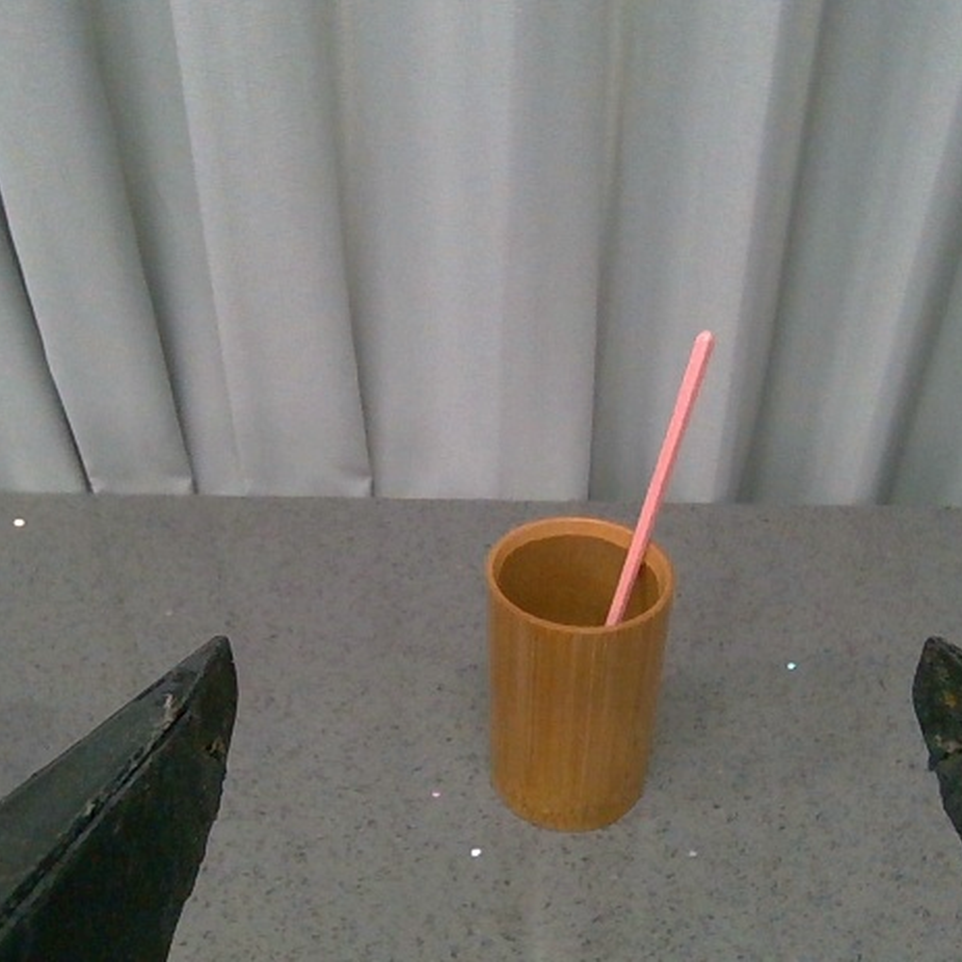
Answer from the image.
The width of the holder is 7.5 cm.
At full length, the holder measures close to 14.9 cm.
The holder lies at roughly 34.3 cm from the camera.
